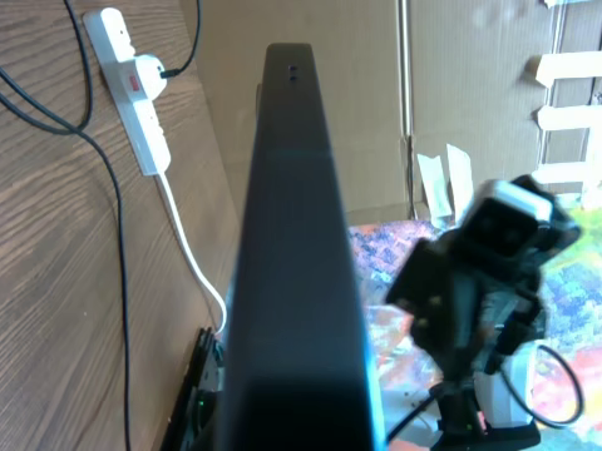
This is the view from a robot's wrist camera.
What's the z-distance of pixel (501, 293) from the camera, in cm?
28.2 centimeters
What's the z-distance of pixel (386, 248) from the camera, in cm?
111.0 centimeters
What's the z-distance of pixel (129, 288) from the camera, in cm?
48.6 centimeters
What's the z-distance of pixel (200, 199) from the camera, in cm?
77.5 centimeters
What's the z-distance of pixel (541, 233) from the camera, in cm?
26.4 centimeters
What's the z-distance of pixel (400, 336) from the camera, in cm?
115.2 centimeters
